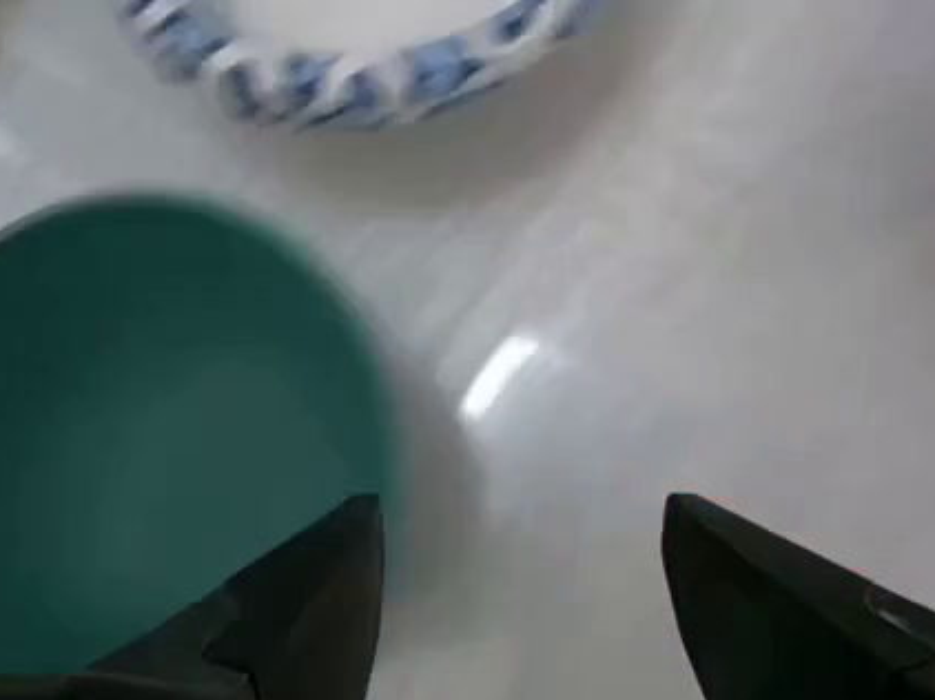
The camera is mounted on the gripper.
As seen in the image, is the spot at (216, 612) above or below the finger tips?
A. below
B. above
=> A
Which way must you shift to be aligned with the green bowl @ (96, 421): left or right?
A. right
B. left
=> B
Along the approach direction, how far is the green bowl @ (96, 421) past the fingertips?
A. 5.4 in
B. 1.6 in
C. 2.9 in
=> A
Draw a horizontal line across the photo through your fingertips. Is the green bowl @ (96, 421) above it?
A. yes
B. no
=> A
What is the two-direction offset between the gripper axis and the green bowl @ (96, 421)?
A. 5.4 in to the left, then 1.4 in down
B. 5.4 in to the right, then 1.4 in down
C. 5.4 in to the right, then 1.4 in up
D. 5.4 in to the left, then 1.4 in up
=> A
